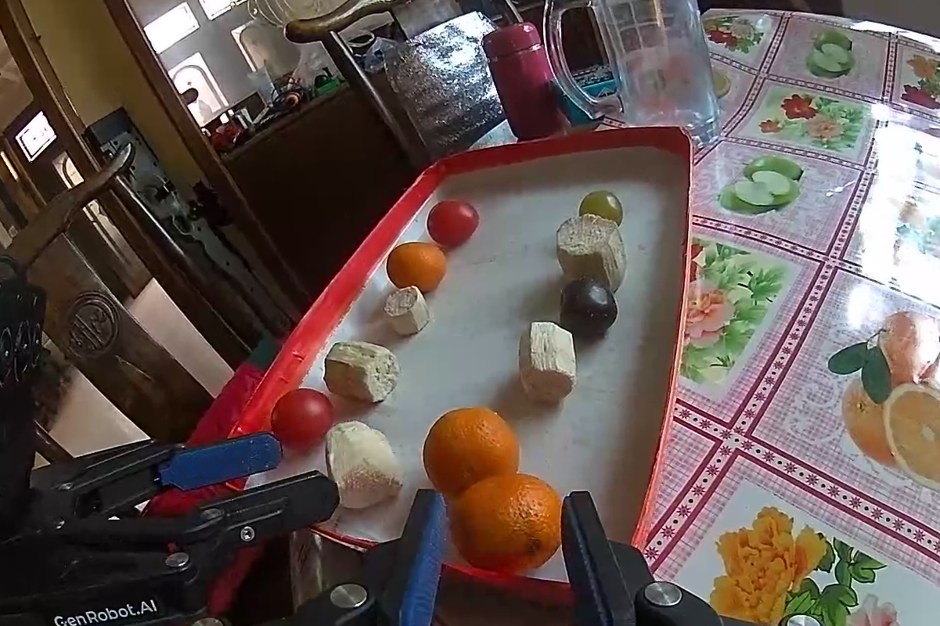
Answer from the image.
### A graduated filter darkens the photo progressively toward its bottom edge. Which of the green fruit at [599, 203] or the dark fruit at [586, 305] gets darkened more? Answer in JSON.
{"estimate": "the dark fruit"}

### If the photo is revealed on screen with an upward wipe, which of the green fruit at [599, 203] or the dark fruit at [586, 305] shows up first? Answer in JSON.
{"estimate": "the dark fruit"}

